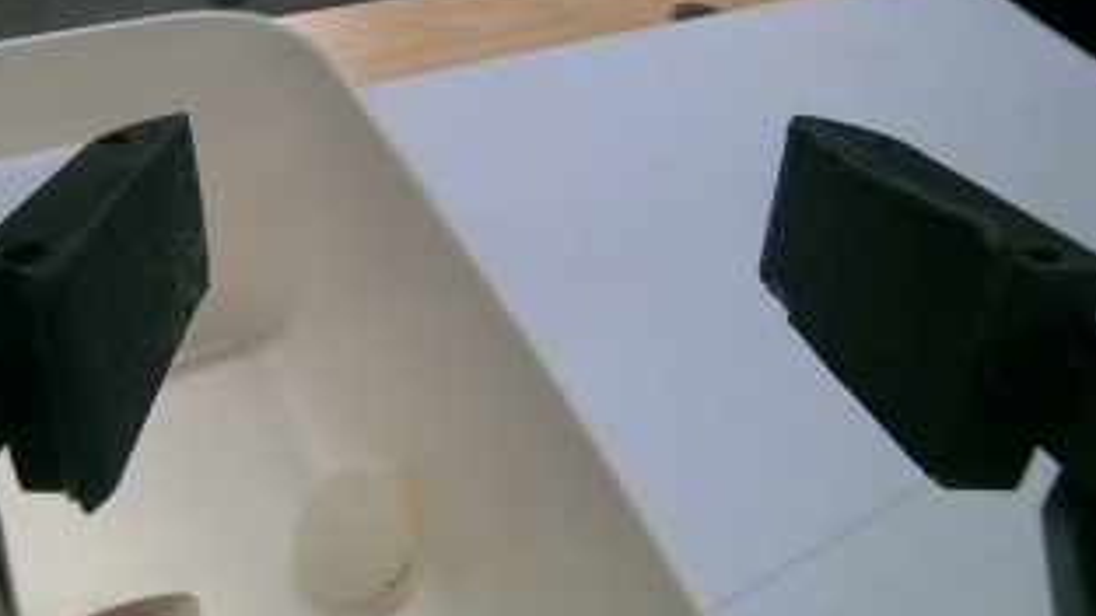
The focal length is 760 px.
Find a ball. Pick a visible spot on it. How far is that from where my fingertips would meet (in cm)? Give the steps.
Where the fingertips would meet: pixel (470, 194), depth ~ 10.8 cm
Ball: pixel (355, 533), depth ~ 24.3 cm
Ahead = object depth - fingertip depth = 24.3 - 10.8 = 13.5 cm
Right of the fingertips ~ -3.1 cm
Down from the fingertips ~ 10.2 cm
Total distance = sqrt(ahead**2 + right**2 + down**2) = sqrt(13.5**2 + (-3.1)**2 + 10.2**2) = 17.2 cm
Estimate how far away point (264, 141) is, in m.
0.245
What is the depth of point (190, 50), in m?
0.223
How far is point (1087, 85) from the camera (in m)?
0.545
